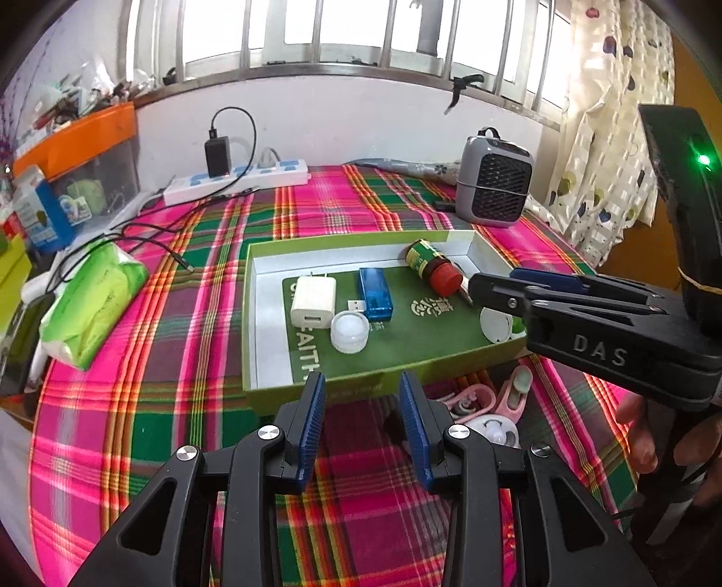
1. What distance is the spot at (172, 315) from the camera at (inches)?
It's about 8.3 in away.
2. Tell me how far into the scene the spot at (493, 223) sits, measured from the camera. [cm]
37.2 cm, roughly.
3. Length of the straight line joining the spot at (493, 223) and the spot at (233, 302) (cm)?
I'd say 36.6 cm.
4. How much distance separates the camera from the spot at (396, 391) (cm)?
The camera is 17.9 cm from the spot at (396, 391).
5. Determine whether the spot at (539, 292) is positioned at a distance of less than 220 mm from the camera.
yep
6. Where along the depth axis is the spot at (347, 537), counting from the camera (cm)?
Maybe 11.4 cm.
